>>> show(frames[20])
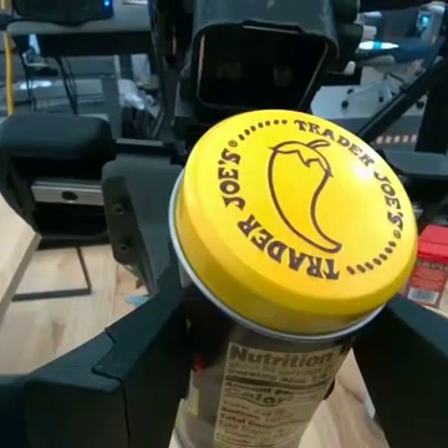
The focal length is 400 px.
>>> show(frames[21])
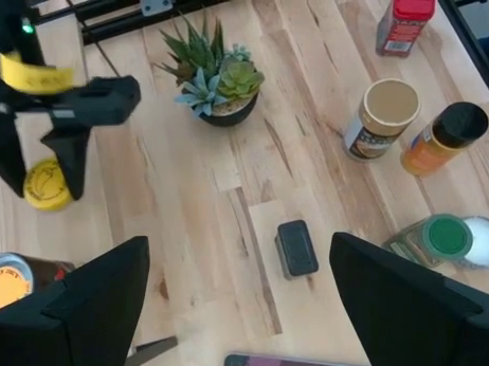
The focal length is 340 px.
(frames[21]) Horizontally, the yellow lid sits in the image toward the left.
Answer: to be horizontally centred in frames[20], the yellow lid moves left.
